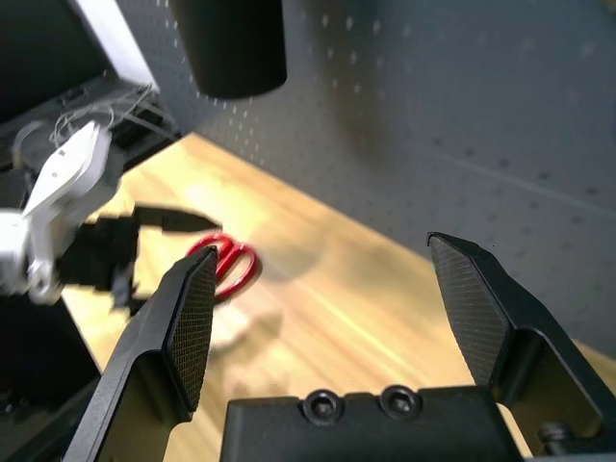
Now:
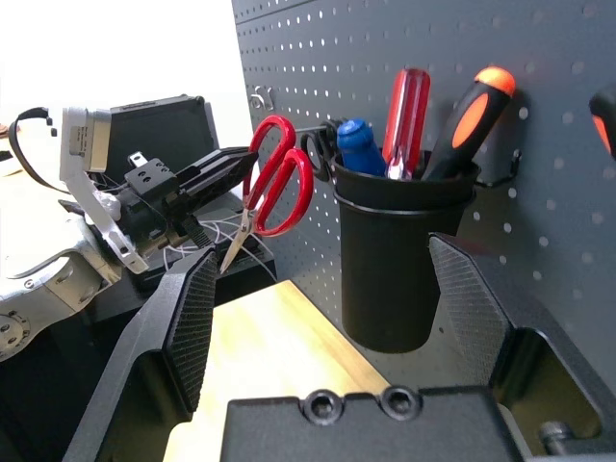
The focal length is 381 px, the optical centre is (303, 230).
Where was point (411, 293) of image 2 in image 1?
[242, 19]
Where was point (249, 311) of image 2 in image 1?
[157, 170]
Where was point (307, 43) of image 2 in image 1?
out of view
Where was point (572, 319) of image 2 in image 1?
[407, 26]
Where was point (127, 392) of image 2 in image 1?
on the gripper
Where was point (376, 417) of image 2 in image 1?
on the gripper
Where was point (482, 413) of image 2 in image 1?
on the gripper
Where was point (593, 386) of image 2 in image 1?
on the gripper
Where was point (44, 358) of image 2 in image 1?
out of view
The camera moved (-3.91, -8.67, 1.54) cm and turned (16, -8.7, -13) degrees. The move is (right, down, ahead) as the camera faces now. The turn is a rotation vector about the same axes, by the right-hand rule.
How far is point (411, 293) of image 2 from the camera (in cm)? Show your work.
In image 1: (242, 19)
Lens distortion: small
With the camera's turn undone = (242, 19) rotated by (-16, 8.7, 13) degrees = (336, 141)
Shift in y = 141 - 293 = -152 px
Pixels from centre = 141 - 230 = -89 px
Depth = (focal length * move down - pixels from centre * move ahead) / shift = (381 * (-8.67) - (-89) * 1.54) / (-152) = (-3303.27 - (-137.06)) / (-152) = -3166.21 / (-152) = 20.8 cm
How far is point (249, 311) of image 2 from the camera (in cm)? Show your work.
In image 1: (157, 170)
Lens distortion: small
With the camera's turn undone = (157, 170) rotated by (-16, 8.7, 13) degrees = (226, 253)
Shift in y = 253 - 311 = -58 px
Pixels from centre = 253 - 230 = 23 px
Depth = (focal length * move down - pixels from centre * move ahead) / shift = (381 * (-8.67) - 23 * 1.54) / (-58) = (-3303.27 - 35.42) / (-58) = -3338.69 / (-58) = 57.6 cm
